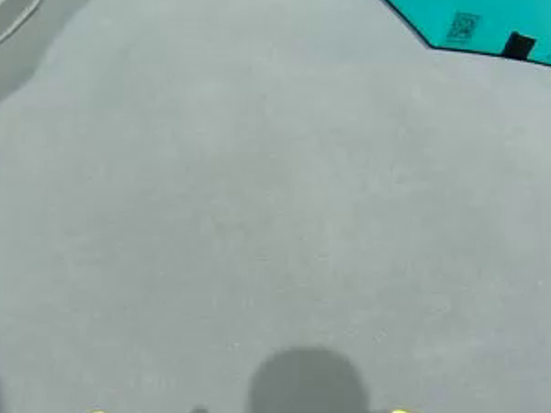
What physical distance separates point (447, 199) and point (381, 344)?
140mm

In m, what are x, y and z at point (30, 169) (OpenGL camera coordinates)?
(-0.213, 0.042, -0.295)

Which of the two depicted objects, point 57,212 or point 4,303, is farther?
point 57,212

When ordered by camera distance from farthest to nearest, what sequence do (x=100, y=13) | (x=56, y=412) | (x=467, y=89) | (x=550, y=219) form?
(x=100, y=13), (x=467, y=89), (x=550, y=219), (x=56, y=412)

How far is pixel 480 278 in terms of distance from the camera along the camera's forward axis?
266 millimetres

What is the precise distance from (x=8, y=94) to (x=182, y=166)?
25.5 centimetres

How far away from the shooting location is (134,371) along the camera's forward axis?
21.2cm

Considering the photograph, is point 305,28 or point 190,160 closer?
point 190,160

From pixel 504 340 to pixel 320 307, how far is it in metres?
0.144

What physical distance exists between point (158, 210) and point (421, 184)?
210mm

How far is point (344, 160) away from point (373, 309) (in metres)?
0.126

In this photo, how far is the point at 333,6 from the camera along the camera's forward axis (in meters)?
0.471

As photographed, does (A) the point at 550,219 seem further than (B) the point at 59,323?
Yes

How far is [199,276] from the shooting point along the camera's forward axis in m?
0.251

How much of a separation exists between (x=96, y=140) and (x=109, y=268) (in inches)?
5.05

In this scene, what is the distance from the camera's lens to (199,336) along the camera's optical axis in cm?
22.8

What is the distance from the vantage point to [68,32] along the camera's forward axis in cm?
42.3

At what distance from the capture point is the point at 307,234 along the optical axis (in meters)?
0.274

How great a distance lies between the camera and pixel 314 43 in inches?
16.19

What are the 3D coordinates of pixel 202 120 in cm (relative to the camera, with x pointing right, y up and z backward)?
(-6.1, 7.6, -33.0)

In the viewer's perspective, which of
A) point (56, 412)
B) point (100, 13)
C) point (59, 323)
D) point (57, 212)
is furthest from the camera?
point (100, 13)

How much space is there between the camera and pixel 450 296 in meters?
0.256

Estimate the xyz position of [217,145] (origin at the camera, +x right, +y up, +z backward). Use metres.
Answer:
(-0.046, 0.050, -0.314)
